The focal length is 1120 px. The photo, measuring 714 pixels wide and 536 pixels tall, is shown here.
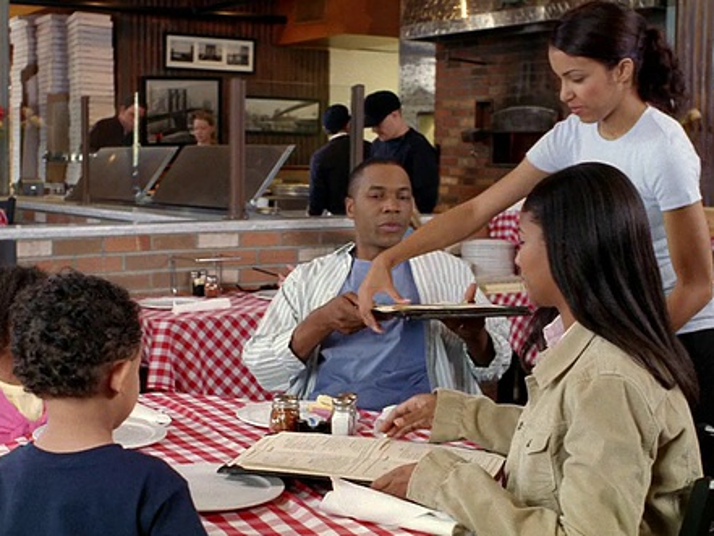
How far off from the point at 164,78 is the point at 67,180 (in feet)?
13.5

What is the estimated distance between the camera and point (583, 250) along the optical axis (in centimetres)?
167

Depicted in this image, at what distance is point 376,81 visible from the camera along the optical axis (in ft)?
51.8

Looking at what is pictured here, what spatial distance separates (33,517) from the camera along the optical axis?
4.66 feet

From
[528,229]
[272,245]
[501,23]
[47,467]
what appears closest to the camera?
[47,467]

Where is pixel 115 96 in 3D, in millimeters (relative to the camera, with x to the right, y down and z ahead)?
(-3026, -2154, 13905)

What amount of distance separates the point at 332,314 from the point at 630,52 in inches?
37.7

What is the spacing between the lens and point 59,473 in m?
1.42

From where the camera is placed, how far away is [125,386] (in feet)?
5.02

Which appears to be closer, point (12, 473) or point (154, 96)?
point (12, 473)

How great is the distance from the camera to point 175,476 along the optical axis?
1447 mm

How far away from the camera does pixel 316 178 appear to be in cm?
629

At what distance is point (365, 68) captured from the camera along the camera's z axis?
15637mm

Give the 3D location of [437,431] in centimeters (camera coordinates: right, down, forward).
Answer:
(15, 31, 212)

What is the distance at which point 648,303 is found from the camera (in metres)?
1.68

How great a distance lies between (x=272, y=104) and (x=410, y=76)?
81.1 inches

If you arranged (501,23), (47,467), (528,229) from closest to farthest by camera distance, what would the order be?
1. (47,467)
2. (528,229)
3. (501,23)

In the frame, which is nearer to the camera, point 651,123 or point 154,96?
point 651,123

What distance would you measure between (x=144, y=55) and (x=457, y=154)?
518cm

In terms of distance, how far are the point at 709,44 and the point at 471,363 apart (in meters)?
5.84

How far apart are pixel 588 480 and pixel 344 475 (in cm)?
43

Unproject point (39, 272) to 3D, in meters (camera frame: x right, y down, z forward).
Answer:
(-0.77, 0.01, 2.68)
